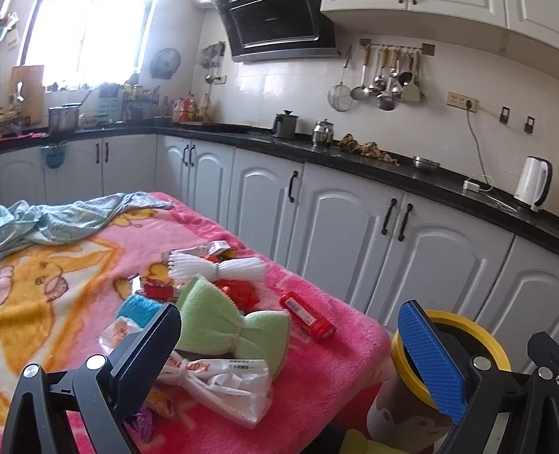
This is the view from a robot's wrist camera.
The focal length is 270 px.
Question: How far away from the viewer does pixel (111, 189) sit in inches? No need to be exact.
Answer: about 60 inches

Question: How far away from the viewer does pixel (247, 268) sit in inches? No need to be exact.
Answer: about 14 inches

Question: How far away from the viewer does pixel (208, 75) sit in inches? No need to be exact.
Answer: about 80 inches

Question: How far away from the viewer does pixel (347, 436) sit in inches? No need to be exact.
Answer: about 10 inches

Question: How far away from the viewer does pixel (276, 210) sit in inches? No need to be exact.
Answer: about 45 inches

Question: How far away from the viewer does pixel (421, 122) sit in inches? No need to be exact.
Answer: about 45 inches

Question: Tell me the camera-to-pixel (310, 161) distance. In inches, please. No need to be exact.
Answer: about 39 inches

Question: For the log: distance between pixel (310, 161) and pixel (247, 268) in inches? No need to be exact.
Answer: about 28 inches

